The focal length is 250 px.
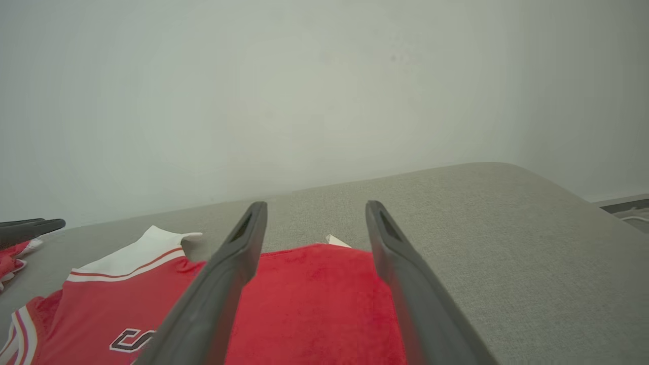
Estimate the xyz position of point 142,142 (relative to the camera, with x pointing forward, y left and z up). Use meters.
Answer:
(0.587, 0.434, 0.093)

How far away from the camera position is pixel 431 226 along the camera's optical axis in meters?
0.310

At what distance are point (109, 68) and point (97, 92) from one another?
0.065 meters

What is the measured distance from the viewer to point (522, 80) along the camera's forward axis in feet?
1.834

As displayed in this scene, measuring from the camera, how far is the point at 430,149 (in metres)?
0.623

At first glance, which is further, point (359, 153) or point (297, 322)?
point (359, 153)

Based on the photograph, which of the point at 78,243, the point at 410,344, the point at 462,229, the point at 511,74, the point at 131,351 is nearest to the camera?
the point at 410,344

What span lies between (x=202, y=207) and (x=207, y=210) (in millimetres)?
30

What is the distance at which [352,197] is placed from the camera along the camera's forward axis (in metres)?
0.407

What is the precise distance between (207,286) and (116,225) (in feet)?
1.748

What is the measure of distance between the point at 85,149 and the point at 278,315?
2.245ft

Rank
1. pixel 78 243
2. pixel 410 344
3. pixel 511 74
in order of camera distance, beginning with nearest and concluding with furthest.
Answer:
1. pixel 410 344
2. pixel 78 243
3. pixel 511 74

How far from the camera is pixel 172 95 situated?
21.46 inches

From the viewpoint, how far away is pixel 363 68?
1.769 feet

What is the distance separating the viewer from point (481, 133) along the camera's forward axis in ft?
1.997

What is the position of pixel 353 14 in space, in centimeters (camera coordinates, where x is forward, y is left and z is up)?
(49.5, -6.0, 33.4)

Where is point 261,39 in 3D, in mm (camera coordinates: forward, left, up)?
(506, 127, 291)

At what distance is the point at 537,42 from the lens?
1.724 feet

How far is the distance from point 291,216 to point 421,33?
462 mm

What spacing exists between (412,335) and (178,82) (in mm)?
634

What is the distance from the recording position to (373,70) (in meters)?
0.542

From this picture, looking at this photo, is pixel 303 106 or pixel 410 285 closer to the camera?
pixel 410 285
